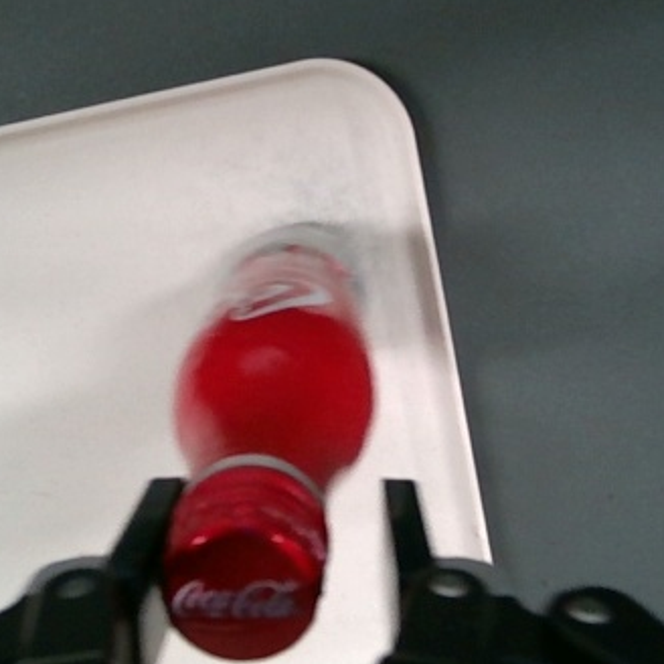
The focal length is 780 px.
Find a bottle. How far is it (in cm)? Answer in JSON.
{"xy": [276, 375], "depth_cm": 18.4}
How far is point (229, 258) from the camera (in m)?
0.305
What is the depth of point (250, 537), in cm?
12.5
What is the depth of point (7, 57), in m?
0.291
